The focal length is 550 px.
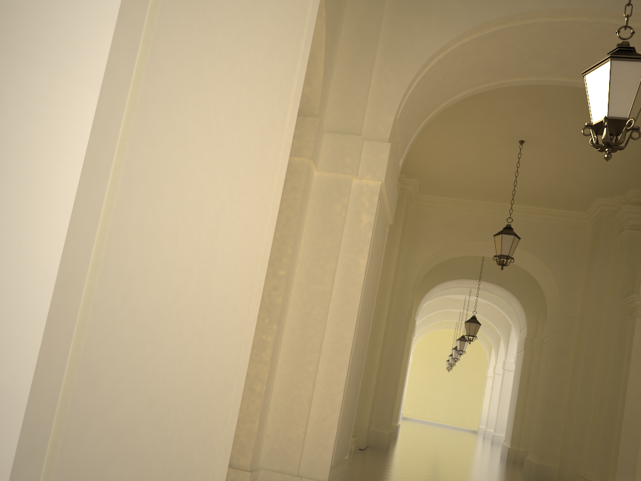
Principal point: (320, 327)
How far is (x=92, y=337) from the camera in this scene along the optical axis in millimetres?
1377

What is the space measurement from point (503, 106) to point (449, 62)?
12.1ft

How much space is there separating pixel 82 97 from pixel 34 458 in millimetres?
831

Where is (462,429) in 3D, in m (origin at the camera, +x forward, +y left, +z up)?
(34.07, -8.81, -6.29)

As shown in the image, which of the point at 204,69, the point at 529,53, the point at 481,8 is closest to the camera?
the point at 204,69

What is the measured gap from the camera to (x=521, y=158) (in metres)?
11.2

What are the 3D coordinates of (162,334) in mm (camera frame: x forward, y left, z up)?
(1722, 496, -19)

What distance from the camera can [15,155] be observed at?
1277 millimetres

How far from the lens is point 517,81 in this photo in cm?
698

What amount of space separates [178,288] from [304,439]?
3.97 meters

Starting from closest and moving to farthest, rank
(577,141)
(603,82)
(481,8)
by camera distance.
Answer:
(603,82) → (481,8) → (577,141)

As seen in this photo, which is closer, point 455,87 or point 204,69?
point 204,69

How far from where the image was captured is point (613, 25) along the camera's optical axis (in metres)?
5.77

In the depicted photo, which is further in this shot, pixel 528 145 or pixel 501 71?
pixel 528 145

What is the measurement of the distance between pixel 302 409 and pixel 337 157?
2.66 metres

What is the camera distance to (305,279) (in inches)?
225

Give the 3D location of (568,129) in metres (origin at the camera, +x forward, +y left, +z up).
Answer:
(9.80, -4.43, 3.54)

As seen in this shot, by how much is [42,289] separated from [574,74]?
23.9ft

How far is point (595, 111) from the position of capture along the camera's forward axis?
12.8 ft

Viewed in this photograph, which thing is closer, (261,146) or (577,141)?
(261,146)

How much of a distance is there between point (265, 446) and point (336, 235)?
7.48 ft

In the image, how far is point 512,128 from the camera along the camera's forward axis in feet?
33.2

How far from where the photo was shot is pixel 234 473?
5.22m
